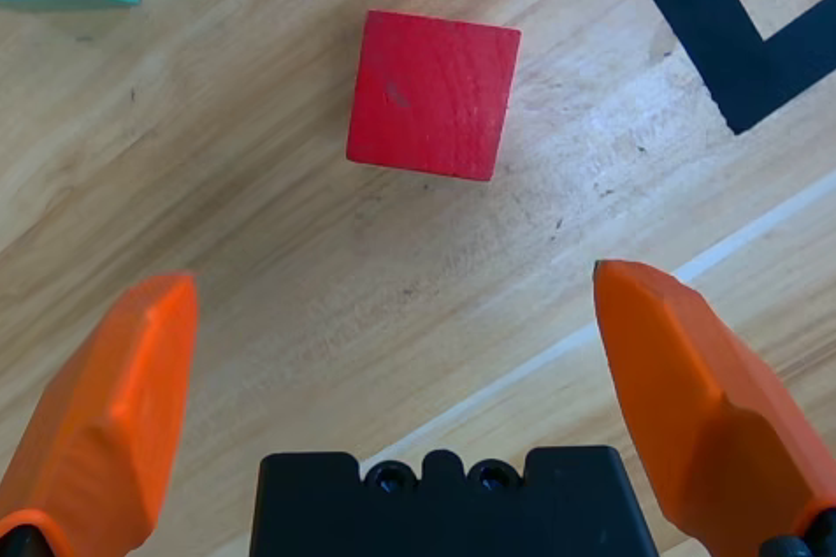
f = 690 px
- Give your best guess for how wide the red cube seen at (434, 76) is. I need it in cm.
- about 3.9 cm
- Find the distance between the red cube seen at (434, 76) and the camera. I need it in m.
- about 0.179 m
